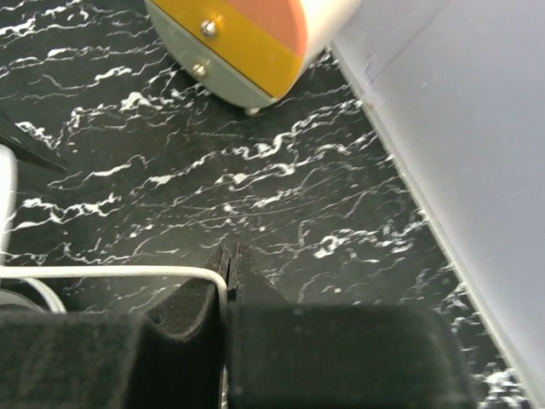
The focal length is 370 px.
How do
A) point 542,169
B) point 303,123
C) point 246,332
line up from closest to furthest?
point 246,332, point 542,169, point 303,123

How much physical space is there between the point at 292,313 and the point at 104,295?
46.7 cm

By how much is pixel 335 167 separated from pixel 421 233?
17.1cm

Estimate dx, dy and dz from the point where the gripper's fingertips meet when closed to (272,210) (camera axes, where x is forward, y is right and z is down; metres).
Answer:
(0.384, 0.017, -0.010)

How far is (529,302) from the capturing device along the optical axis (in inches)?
21.20

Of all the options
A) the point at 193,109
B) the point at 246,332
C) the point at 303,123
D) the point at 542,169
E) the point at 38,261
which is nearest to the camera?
the point at 246,332

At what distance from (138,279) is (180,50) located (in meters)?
0.311

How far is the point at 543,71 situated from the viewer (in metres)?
0.422

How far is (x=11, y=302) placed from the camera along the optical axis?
38.5cm

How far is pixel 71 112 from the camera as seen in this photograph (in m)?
0.491

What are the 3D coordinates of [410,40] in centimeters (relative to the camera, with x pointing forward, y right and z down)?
(54.7, 20.0, -23.8)

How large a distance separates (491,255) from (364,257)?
190 mm

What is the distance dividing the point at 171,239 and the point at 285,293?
0.170 metres

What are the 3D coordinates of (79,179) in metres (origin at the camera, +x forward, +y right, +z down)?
(0.470, -0.254, -0.033)

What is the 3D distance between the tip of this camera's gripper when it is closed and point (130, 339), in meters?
0.117

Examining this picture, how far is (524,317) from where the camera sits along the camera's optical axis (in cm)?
55.4

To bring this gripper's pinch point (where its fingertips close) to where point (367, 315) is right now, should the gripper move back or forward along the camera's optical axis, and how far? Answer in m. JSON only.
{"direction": "back", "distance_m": 0.114}

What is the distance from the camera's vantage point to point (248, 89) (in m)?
0.479

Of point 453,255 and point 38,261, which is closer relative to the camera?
point 38,261

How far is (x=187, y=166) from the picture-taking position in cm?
51.6

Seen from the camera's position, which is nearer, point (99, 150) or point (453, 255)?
point (99, 150)

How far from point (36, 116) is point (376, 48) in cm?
51.9

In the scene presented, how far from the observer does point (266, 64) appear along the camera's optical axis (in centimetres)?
43.3

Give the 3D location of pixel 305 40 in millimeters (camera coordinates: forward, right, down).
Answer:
(387, 33, -170)

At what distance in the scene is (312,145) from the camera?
1.910 feet

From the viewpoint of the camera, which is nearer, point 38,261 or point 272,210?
point 38,261

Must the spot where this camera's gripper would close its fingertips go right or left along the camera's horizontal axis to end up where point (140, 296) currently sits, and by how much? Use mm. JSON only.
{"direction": "left", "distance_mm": 148}
